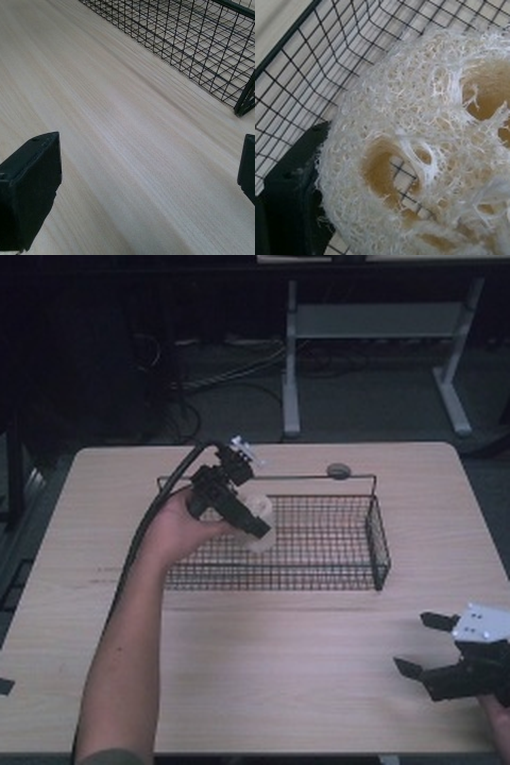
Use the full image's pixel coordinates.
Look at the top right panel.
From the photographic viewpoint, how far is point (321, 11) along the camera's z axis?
24.4cm

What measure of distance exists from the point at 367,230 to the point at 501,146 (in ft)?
0.086

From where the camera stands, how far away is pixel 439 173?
0.054 meters

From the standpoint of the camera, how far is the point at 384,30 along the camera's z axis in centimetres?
24.0

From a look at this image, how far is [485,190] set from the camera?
0.051 meters

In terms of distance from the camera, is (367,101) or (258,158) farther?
(258,158)

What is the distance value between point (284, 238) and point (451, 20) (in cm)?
21.2

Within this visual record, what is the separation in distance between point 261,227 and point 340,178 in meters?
0.020

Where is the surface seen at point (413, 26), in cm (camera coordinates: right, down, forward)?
(2.4, -7.7, 24.1)

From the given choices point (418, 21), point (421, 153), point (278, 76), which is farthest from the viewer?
point (418, 21)

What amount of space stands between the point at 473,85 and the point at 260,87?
0.201 metres

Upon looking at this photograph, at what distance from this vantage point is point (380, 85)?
0.200 feet

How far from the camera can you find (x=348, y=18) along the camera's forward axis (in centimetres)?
24.3

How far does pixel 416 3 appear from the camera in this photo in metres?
0.245

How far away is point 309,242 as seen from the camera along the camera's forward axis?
7.4cm

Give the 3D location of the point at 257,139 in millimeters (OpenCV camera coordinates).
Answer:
(-83, 8, 226)

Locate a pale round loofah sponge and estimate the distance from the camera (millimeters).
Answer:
[469,166], 53 millimeters

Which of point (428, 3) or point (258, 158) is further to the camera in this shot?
point (428, 3)
